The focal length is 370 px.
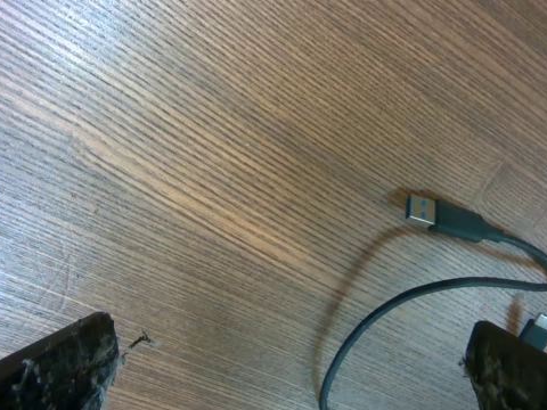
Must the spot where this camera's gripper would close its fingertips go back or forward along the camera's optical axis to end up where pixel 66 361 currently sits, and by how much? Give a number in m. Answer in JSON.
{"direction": "back", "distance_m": 0.017}

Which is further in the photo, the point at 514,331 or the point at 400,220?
the point at 514,331

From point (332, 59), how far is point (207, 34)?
50 mm

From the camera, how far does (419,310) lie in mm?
184

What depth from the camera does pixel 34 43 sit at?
14.0 cm

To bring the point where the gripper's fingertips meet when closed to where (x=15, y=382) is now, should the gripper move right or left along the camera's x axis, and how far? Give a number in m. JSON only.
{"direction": "left", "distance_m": 0.049}

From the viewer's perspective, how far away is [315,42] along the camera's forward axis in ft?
0.49

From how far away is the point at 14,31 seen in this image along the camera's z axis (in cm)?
13.8

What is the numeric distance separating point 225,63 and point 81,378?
11.6 centimetres

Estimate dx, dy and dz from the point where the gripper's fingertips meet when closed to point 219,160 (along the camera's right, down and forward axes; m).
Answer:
(-0.027, -0.053, 0.061)

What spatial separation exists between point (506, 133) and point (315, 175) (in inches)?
3.69

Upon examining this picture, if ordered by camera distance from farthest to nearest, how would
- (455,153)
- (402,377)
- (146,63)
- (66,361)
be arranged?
(402,377) → (455,153) → (146,63) → (66,361)

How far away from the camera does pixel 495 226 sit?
178mm

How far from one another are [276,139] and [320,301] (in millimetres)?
80

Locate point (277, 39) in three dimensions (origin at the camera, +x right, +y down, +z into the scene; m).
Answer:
(0.002, -0.066, 0.147)

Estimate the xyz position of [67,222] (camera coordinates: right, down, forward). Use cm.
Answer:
(-8.4, 0.7, 15.6)

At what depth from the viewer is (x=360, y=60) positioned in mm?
152

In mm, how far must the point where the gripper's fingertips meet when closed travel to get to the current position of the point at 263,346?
92

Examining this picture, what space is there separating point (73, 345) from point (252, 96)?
10.8 cm

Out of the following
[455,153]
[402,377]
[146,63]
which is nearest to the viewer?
[146,63]

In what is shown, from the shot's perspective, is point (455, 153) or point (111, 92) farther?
point (455, 153)

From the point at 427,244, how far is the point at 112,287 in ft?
0.48

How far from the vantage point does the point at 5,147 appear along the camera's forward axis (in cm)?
14.7

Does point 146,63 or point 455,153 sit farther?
point 455,153

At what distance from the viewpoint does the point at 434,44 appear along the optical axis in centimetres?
15.4

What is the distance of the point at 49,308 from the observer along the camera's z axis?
0.16 m

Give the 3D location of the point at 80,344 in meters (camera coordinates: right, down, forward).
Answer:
(-0.042, 0.030, 0.083)
